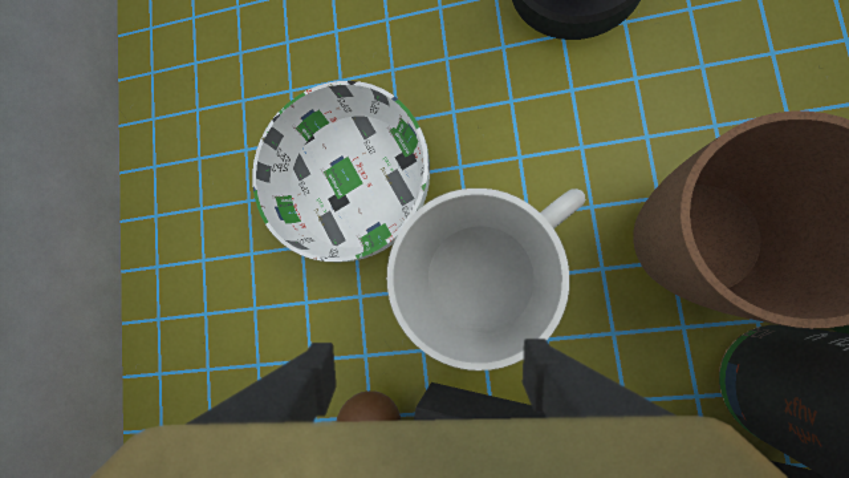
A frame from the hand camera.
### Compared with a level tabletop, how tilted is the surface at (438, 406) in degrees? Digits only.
89

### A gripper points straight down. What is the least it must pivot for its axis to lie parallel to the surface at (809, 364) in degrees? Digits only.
0

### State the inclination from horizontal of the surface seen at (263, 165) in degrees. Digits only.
84

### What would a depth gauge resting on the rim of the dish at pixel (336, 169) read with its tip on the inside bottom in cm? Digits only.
2.9

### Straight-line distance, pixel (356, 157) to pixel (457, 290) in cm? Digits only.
11.5

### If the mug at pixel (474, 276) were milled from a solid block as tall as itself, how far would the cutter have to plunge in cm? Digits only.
7.6

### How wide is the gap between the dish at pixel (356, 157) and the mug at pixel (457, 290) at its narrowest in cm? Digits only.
1.2

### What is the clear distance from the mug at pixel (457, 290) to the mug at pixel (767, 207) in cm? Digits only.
3.3

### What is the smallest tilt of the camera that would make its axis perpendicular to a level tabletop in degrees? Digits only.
12

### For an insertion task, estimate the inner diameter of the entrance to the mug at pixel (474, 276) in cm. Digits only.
7.6

